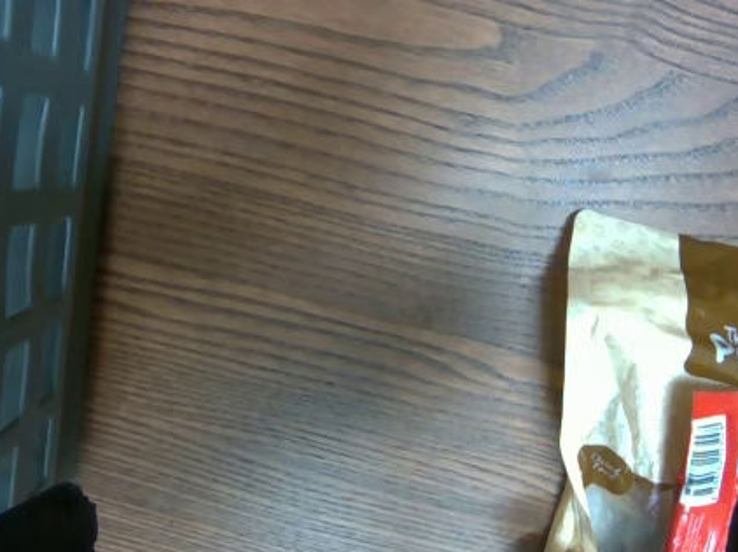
Which side would I find the white barcode on relative to my fingers, left or right?
right
How far is the tan snack pouch from the end effector fingertips?
171 millimeters
Along the gripper's pointing direction, how far is the fingertip plane from the white barcode?
90 millimeters
